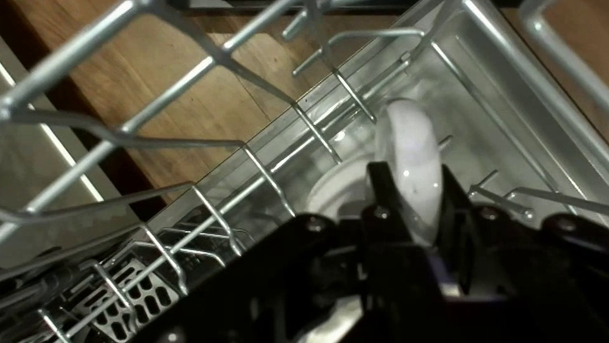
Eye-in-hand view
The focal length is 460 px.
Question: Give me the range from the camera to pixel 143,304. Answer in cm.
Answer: Roughly 50.3 centimeters from the viewpoint.

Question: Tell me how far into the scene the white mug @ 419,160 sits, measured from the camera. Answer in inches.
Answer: 6.2 inches or so.

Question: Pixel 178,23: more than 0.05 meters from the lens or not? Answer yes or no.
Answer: Yes

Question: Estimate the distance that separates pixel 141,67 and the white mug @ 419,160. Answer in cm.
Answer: Close to 86.2 centimeters.

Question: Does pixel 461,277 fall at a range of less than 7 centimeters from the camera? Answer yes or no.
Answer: No

